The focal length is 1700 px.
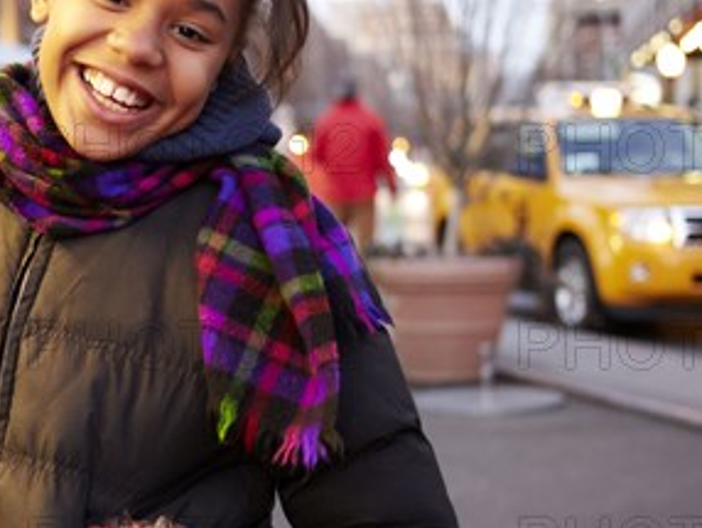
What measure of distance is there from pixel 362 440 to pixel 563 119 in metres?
14.0

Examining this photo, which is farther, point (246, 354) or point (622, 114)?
point (622, 114)

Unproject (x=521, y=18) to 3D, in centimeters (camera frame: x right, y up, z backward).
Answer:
(148, 213, -1489)

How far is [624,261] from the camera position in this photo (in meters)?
13.6

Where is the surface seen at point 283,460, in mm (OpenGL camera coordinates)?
(-68, -197, -1702)

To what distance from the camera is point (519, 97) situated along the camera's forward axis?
1696cm

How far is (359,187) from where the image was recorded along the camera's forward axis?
16.0m

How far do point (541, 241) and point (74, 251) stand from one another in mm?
13426

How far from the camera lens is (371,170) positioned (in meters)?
16.0

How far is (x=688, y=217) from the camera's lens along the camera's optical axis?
13.6 metres

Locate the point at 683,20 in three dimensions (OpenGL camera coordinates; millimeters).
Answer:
(6892, 5043, -35766)

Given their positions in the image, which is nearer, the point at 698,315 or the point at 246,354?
the point at 246,354

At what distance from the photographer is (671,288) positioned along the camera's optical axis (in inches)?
532

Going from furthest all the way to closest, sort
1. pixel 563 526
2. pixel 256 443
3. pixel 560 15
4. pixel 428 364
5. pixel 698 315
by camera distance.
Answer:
pixel 560 15, pixel 698 315, pixel 428 364, pixel 563 526, pixel 256 443

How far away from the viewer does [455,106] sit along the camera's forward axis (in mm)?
14910

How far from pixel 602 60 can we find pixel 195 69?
7892 cm

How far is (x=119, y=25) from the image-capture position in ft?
5.92

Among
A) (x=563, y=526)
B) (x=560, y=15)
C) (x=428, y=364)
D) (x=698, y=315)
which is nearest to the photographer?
(x=563, y=526)

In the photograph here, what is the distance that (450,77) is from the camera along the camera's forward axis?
15051 mm

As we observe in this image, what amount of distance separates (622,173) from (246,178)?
43.9 feet

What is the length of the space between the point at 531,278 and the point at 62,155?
13994mm

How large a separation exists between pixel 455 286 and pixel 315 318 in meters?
9.46

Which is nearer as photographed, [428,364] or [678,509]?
[678,509]
